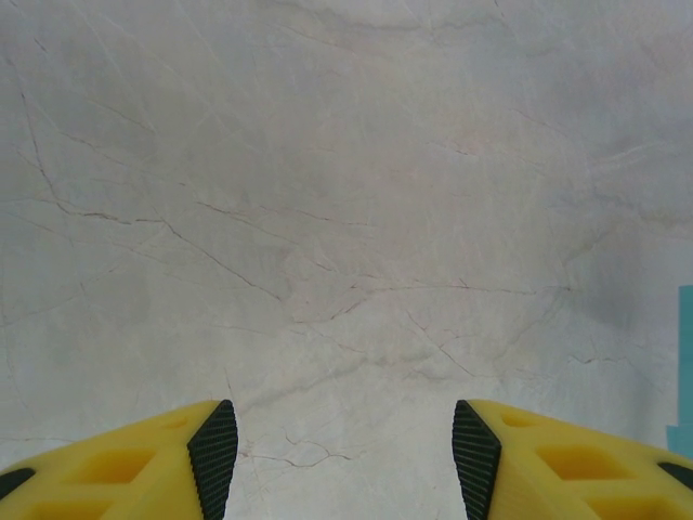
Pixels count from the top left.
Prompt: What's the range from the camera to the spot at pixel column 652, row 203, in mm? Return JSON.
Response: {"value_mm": 356}

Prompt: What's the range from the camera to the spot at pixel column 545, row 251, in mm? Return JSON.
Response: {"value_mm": 283}

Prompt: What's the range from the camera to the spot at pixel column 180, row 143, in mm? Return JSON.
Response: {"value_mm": 177}

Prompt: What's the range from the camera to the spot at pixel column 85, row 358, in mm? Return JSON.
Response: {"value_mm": 155}

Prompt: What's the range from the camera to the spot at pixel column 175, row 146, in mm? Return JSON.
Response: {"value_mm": 176}

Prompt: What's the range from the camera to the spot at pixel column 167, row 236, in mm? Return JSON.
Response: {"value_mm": 172}

